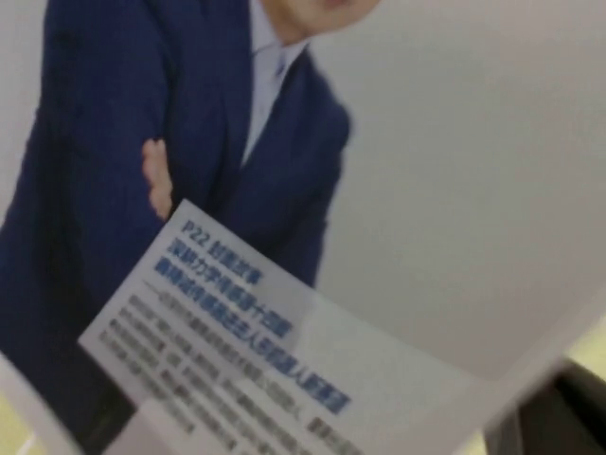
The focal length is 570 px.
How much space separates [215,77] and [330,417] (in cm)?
11.3

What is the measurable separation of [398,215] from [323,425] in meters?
0.073

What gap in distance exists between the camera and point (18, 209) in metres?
0.182

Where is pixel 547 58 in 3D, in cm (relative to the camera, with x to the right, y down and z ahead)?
(6.9, -5.1, 16.0)

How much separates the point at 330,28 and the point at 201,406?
0.410 feet

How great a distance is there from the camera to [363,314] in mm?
180

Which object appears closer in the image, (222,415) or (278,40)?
(278,40)

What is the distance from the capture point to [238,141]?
172 mm

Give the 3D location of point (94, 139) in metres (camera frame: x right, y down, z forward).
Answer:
(-0.062, -0.031, 0.175)

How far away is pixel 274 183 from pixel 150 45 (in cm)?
5.4

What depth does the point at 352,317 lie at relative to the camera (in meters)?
0.181

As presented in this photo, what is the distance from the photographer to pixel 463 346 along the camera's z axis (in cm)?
17.9

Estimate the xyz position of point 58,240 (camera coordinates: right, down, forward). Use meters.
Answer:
(-0.076, -0.001, 0.183)

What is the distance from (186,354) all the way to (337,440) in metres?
0.057

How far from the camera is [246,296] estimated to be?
18.2cm

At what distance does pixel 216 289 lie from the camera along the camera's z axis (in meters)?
0.182

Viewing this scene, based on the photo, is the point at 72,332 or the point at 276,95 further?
the point at 72,332

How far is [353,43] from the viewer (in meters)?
0.162

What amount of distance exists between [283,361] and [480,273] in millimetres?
68

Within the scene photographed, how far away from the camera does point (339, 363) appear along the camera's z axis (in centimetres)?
18.3
